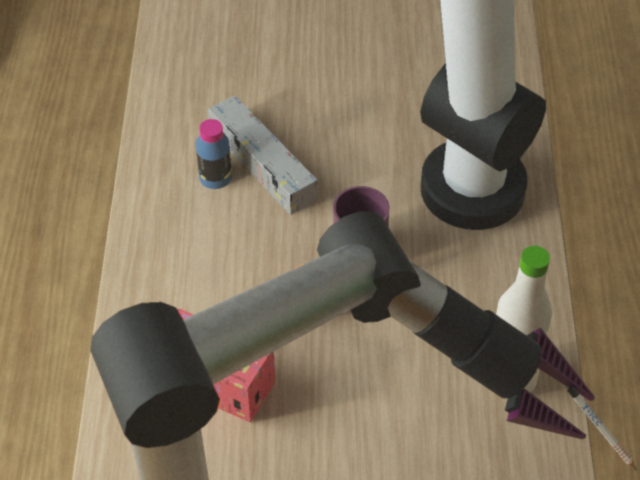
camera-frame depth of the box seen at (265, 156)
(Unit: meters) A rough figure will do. about 1.8 m
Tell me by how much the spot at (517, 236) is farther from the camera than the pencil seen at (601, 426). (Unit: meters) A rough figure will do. about 0.4 m
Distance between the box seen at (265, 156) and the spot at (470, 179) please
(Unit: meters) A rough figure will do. about 0.3 m
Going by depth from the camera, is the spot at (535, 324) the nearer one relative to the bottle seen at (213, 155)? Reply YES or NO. YES
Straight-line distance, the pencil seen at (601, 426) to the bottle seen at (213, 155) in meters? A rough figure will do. about 0.7 m
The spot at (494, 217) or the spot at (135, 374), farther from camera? the spot at (494, 217)
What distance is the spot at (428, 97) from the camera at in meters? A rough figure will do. about 1.6 m
